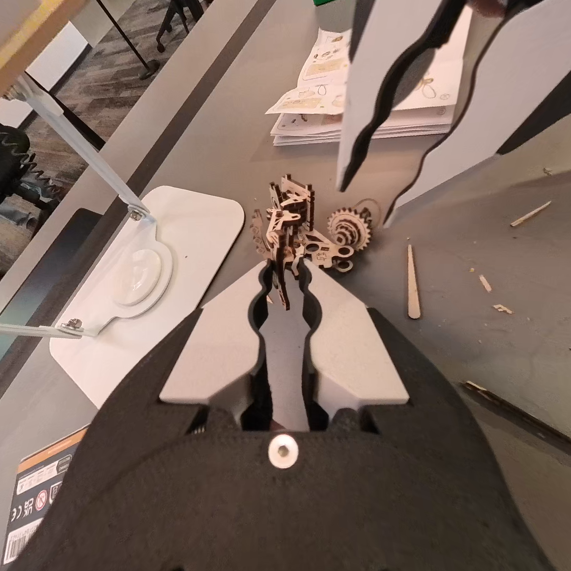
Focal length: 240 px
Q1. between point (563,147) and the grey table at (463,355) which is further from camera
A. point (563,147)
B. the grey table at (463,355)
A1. A.

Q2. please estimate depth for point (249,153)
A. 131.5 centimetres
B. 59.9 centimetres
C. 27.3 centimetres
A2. C.

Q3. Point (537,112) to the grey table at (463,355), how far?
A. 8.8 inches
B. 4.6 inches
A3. B.

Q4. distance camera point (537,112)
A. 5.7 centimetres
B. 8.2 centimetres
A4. B.

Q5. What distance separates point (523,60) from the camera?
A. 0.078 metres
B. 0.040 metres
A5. A.

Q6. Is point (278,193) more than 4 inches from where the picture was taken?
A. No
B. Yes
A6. B.

